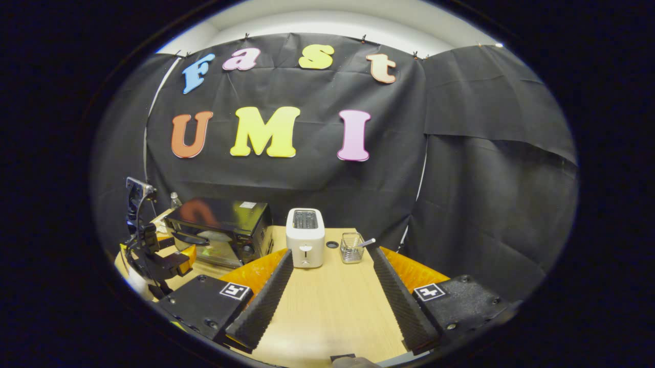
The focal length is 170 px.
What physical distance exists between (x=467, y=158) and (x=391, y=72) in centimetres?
70.8

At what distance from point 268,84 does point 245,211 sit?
29.41 inches

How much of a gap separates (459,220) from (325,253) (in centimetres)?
62.3

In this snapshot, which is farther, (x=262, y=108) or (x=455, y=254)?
(x=262, y=108)

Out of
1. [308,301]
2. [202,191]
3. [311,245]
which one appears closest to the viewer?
[308,301]

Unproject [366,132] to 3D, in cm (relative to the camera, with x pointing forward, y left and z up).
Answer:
(78.3, -19.1, 31.7)

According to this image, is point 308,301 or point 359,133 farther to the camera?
point 359,133

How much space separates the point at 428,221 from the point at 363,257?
46.5 centimetres

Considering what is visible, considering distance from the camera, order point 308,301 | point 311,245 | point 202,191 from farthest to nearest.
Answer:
1. point 202,191
2. point 311,245
3. point 308,301

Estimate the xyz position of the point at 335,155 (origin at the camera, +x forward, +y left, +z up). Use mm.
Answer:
(803, -36, 182)

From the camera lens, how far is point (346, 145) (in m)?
0.792

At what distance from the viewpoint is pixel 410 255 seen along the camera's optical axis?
865 millimetres

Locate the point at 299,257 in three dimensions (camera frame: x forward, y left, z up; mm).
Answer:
(489, 95, -260)

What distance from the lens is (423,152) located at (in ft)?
2.701

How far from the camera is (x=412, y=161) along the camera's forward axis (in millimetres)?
844

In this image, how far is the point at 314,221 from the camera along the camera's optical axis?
57.1cm

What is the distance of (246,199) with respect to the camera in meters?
0.792

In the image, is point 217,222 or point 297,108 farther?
point 297,108

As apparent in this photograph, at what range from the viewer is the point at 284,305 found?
12.83 inches

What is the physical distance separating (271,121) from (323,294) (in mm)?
855

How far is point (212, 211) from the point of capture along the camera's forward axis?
0.444 meters

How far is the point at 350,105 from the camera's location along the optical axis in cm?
75.5

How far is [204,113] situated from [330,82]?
728 millimetres
